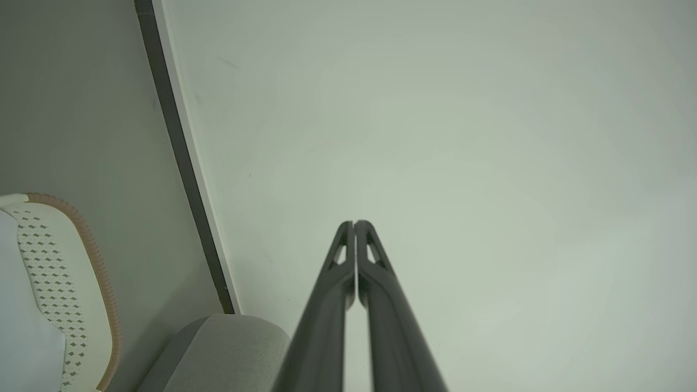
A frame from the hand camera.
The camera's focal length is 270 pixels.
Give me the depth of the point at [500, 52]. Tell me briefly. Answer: The point at [500, 52] has a depth from the camera of 57.4 centimeters.
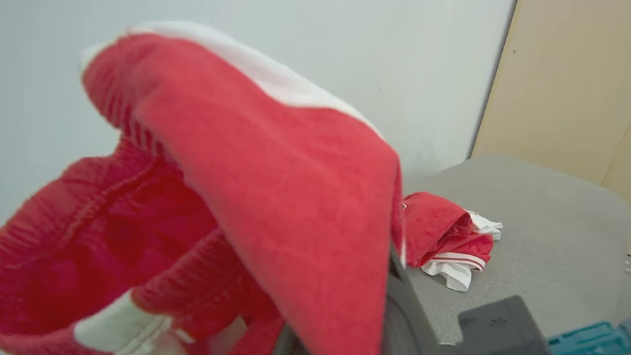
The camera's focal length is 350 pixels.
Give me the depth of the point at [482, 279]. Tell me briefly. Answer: The point at [482, 279] has a depth from the camera of 55.9 centimeters.
